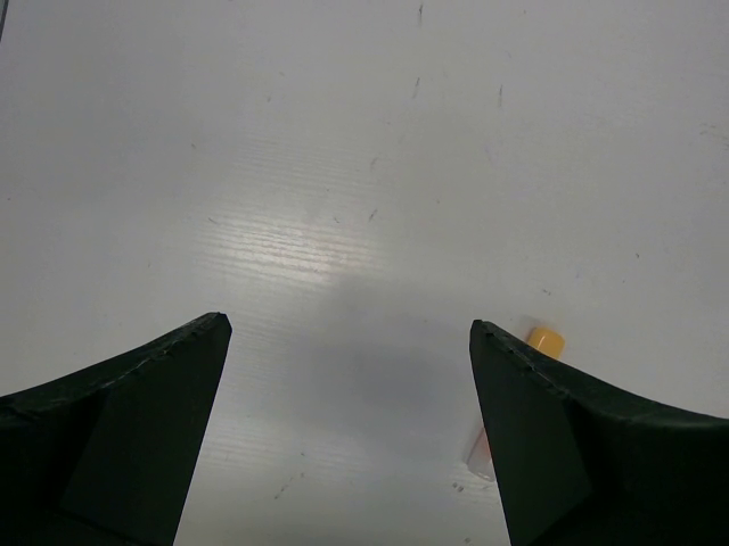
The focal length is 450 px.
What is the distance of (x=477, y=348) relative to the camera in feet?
0.45

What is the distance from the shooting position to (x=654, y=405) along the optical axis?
0.08m

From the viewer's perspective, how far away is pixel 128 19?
32.6cm

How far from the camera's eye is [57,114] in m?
0.32

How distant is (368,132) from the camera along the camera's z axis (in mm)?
332

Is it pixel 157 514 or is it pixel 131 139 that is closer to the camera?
pixel 157 514

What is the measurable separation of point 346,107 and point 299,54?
2.11 inches

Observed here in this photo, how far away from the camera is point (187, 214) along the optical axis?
0.33 metres

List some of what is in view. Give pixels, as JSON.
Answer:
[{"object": "tube", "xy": [482, 458]}]

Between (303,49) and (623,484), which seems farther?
(303,49)

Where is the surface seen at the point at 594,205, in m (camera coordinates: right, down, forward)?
(0.175, -0.055, 0.339)

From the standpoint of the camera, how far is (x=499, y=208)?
0.34 meters

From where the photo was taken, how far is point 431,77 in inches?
13.20

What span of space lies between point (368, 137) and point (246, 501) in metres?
0.28

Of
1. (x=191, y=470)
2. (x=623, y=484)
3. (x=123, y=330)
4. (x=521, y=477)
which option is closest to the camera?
(x=623, y=484)

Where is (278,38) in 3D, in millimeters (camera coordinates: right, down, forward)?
(-64, -178, 331)

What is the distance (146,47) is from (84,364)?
23.7 cm

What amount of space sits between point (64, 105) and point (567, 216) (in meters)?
0.38
